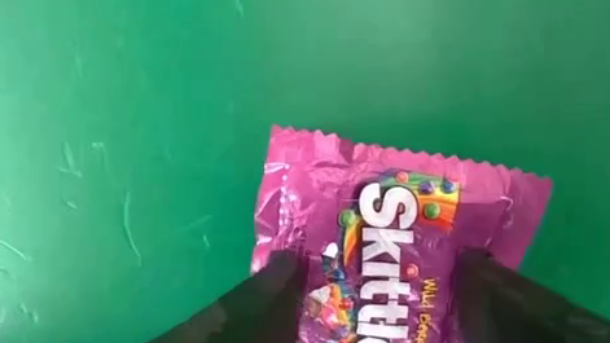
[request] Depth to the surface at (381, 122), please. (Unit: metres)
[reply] 0.098
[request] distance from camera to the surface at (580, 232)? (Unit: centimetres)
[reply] 9.3
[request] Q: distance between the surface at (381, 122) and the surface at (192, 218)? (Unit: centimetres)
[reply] 5.3
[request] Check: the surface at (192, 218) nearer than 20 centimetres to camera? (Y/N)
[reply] Y.
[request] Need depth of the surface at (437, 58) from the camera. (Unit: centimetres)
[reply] 9.5
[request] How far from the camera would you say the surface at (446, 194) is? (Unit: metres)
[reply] 0.089
